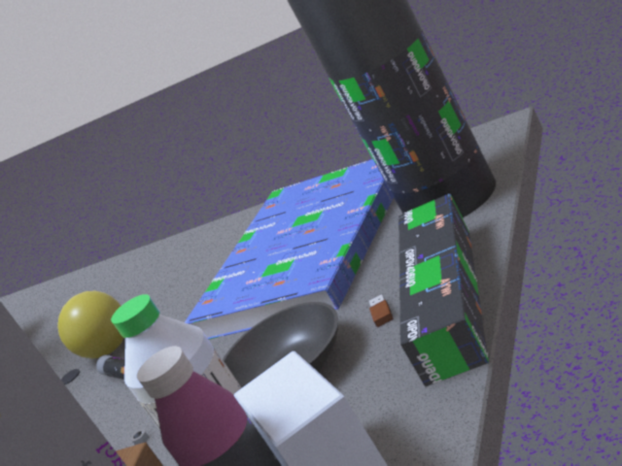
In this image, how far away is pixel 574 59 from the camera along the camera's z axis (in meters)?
3.14

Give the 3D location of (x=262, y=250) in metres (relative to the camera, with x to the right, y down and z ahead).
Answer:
(-0.046, 0.017, 0.958)

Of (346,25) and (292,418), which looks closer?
(292,418)

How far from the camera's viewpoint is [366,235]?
0.91m

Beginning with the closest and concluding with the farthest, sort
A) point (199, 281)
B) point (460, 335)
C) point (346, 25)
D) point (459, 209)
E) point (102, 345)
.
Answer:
1. point (460, 335)
2. point (346, 25)
3. point (459, 209)
4. point (102, 345)
5. point (199, 281)

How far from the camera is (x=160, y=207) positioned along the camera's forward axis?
3.97 metres

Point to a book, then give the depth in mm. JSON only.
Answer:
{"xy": [296, 249], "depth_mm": 921}

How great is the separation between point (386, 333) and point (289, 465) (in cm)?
20.8

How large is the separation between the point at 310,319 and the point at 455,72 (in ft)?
9.52

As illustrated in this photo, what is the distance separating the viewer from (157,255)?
1.16 meters

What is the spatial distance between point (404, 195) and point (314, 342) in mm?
159

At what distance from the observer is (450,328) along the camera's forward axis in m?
0.66

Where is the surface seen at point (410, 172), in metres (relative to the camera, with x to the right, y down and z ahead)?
(0.085, -0.052, 0.844)

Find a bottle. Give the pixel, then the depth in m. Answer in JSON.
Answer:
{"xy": [200, 416], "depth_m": 0.565}

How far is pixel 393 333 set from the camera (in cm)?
75.9

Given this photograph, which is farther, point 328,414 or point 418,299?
point 418,299

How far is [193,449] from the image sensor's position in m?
0.57

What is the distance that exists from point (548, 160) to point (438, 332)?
207.8 cm

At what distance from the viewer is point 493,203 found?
33.68 inches
